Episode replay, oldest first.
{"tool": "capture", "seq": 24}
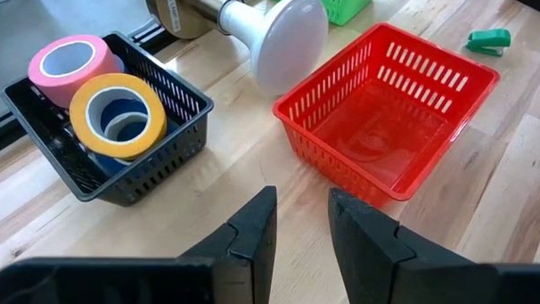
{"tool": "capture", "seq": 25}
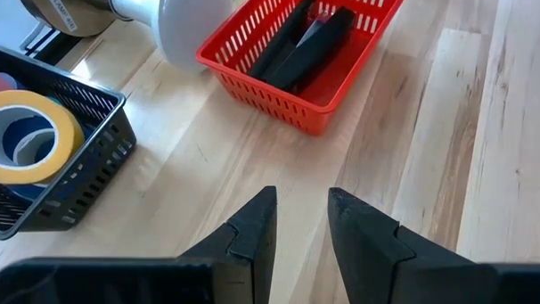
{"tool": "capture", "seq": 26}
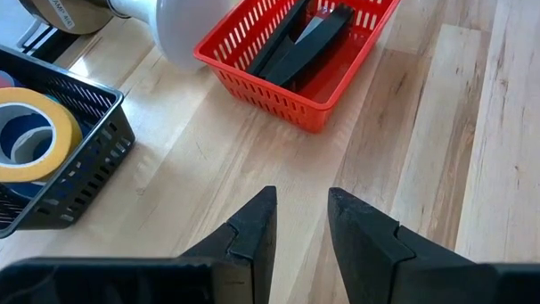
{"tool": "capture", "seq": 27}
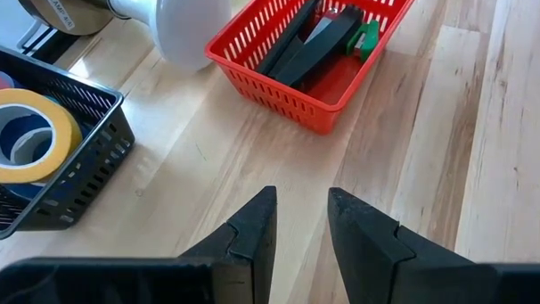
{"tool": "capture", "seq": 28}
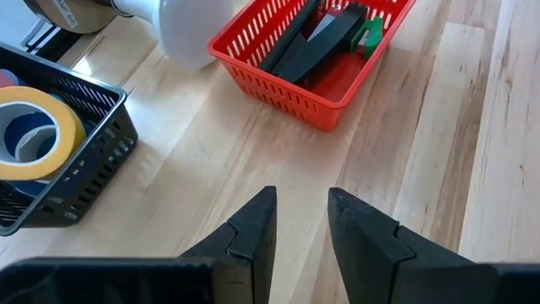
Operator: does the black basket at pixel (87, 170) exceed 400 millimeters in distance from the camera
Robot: nope
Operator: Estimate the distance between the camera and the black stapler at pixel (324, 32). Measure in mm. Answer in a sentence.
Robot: The z-distance from the camera to the black stapler at pixel (324, 32) is 259 millimeters.
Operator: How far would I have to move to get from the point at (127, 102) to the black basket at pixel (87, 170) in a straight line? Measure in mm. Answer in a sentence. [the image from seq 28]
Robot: The segment joining the point at (127, 102) and the black basket at pixel (87, 170) has a length of 95 millimeters.
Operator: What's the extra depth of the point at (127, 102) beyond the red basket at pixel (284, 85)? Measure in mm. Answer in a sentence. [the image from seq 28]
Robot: The extra depth of the point at (127, 102) over the red basket at pixel (284, 85) is 74 millimeters.
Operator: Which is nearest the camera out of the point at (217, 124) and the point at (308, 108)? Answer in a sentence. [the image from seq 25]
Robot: Between the point at (217, 124) and the point at (308, 108), the lens is nearest to the point at (308, 108).
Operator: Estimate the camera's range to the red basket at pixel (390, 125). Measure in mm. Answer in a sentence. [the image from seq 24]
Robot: The distance between the lens and the red basket at pixel (390, 125) is 274 millimeters.
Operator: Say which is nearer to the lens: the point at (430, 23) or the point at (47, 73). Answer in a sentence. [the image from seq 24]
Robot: Looking at the point at (430, 23) and the point at (47, 73), what sits nearer the lens is the point at (47, 73).
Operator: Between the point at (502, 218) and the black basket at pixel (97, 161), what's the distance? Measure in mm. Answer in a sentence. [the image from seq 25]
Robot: The 3D distance between the point at (502, 218) and the black basket at pixel (97, 161) comes to 290 millimeters.
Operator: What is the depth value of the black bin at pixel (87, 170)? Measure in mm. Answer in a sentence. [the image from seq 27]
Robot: The black bin at pixel (87, 170) lies at roughly 210 millimeters from the camera.
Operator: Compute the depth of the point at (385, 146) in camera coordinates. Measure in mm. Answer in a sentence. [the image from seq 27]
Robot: The z-distance from the camera to the point at (385, 146) is 228 millimeters.
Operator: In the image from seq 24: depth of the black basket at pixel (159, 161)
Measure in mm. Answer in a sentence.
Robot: The camera sees the black basket at pixel (159, 161) at a depth of 224 millimeters.
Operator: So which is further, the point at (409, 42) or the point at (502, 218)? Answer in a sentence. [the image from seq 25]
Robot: Looking at the point at (409, 42) and the point at (502, 218), the one further back is the point at (409, 42).
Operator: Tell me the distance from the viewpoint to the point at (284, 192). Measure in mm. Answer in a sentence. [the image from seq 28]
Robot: The point at (284, 192) appears at a camera distance of 219 millimeters.
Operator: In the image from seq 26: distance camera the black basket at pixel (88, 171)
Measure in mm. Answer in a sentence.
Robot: The scene depth at the black basket at pixel (88, 171) is 212 millimeters.
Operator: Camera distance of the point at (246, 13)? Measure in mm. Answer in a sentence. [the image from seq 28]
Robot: The point at (246, 13) lies at roughly 239 millimeters from the camera.
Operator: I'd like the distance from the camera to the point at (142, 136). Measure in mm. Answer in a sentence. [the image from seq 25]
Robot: The z-distance from the camera to the point at (142, 136) is 262 millimeters.
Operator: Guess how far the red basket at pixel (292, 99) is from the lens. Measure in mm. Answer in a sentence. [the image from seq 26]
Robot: From where the picture was taken, the red basket at pixel (292, 99) is about 203 millimeters away.
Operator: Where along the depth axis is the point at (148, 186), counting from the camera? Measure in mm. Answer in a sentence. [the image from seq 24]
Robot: The depth of the point at (148, 186) is 238 millimeters.
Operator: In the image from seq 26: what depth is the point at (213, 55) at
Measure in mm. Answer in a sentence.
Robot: In camera coordinates, the point at (213, 55) has a depth of 238 millimeters.
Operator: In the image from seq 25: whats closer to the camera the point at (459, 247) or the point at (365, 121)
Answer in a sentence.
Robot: Of the point at (459, 247) and the point at (365, 121), the lower depth value goes to the point at (459, 247).
